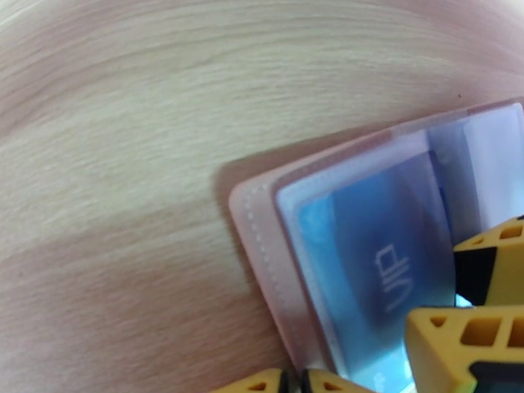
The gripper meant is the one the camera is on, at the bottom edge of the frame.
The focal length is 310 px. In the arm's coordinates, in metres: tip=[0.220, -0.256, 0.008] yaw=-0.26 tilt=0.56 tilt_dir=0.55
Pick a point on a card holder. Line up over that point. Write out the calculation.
Card holder: pixel (251, 241)
Spot straight below the gripper: (292, 374)
Error right in the picture ≈ -0.013 m
Error up in the picture ≈ 0.045 m
Picture right, in the arm's axes = (cos(yaw), sin(yaw)) = (cos(-0.26), sin(-0.26)) = (0.966, -0.257)
Picture up, in the arm's axes = (-sin(yaw), cos(yaw)) = (0.257, 0.966)
Move = error right * picture right + error up * picture up = -0.013 * (0.966, -0.257) + 0.045 * (0.257, 0.966) = (-0.001, 0.047) m
Goal = tip + move = (0.220, -0.256) + (-0.001, 0.047) = (0.219, -0.209) m
Distance to move = sqrt((-0.001)^2 + 0.047^2) = 0.047 m
Lined up already (within 0.02 m)? 0.047 >= 0.02, so no
